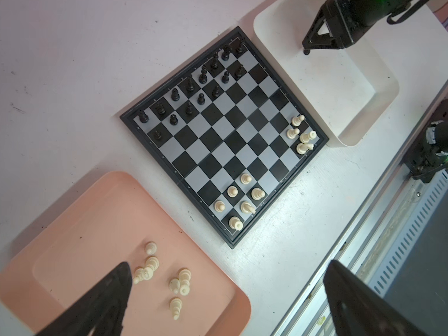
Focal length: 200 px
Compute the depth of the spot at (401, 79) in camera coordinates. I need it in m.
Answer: 0.426
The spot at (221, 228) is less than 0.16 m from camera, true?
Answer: no
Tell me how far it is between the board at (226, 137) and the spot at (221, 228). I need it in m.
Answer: 0.134
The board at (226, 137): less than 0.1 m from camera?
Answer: no
